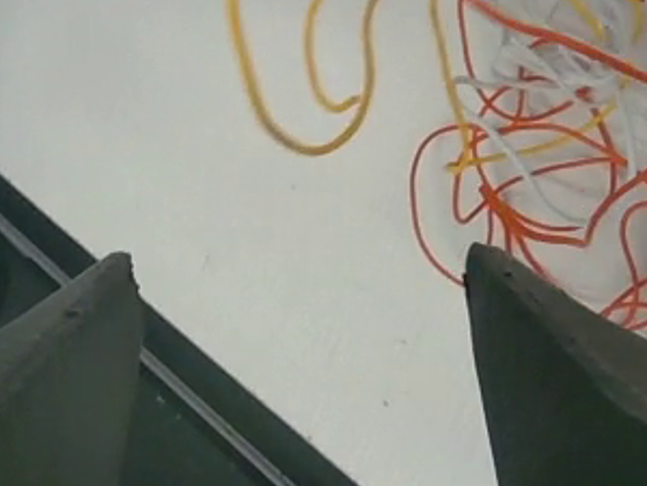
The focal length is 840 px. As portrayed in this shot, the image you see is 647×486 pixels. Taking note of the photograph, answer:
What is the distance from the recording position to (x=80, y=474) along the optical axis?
0.374ft

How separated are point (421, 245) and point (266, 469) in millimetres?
140

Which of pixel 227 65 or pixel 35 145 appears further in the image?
pixel 35 145

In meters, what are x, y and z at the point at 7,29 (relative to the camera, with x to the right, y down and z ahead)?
(-0.194, -0.131, 0.504)

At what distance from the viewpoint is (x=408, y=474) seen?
36.0cm

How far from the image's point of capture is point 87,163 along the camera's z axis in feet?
1.532

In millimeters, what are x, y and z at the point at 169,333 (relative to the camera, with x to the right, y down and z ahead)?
(-80, 46, 441)

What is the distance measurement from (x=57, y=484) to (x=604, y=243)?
23.8 cm

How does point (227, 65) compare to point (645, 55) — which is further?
point (227, 65)

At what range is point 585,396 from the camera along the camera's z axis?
91mm

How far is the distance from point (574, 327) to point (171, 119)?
1.129 ft

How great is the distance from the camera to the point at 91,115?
0.461 meters

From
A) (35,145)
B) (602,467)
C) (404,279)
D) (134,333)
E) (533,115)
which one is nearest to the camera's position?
(602,467)

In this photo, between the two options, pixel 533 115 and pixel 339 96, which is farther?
pixel 339 96

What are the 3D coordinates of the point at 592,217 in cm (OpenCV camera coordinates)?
(9.6, -1.0, 30.2)

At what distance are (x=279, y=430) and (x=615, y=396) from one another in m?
0.328

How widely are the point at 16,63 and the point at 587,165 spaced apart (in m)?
0.354

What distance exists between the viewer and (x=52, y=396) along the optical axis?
0.102 metres

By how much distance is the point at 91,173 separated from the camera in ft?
1.527

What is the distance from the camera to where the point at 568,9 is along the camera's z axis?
29.8 centimetres

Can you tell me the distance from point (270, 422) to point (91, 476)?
29.0 cm

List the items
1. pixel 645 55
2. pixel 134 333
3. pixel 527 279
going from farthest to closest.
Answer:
pixel 645 55, pixel 134 333, pixel 527 279

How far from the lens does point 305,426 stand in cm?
39.1
